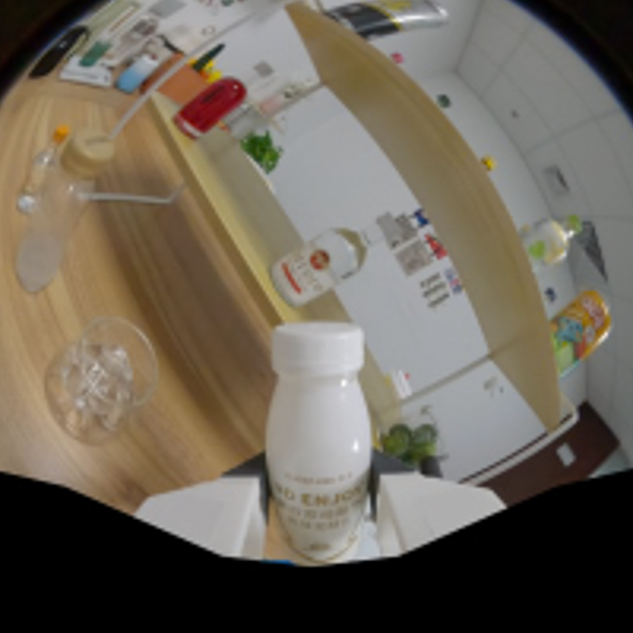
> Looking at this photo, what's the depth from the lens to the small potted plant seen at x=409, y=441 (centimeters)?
Approximately 21.9 centimeters
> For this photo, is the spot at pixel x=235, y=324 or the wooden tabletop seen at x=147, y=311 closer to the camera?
The wooden tabletop seen at x=147, y=311
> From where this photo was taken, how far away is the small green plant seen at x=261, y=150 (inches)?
Approximately 47.3 inches
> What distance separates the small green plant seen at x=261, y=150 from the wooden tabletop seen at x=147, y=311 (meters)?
Approximately 1.259 meters
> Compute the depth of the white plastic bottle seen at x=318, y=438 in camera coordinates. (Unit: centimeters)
Approximately 8.7 centimeters
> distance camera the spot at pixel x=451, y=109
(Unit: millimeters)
Approximately 1499 millimeters
